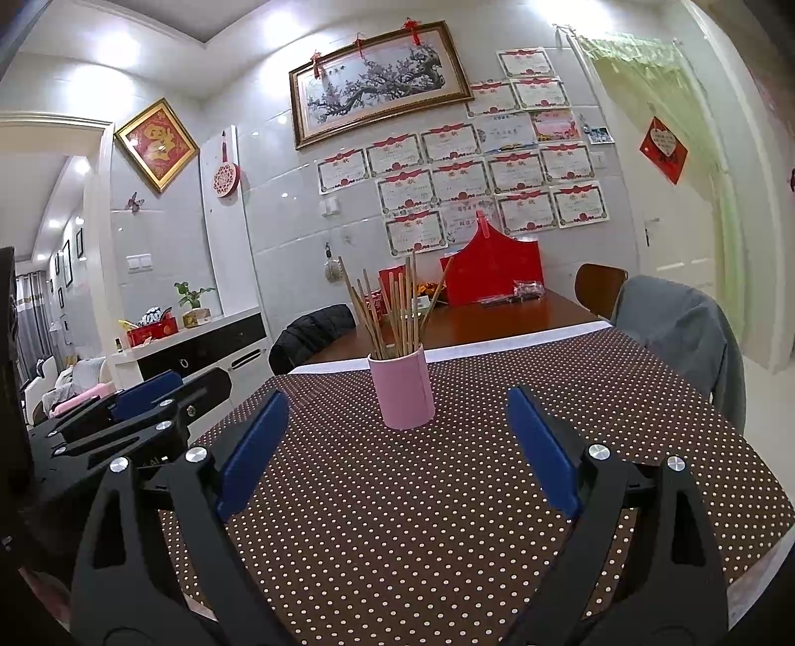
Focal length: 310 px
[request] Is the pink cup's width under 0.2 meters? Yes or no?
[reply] yes
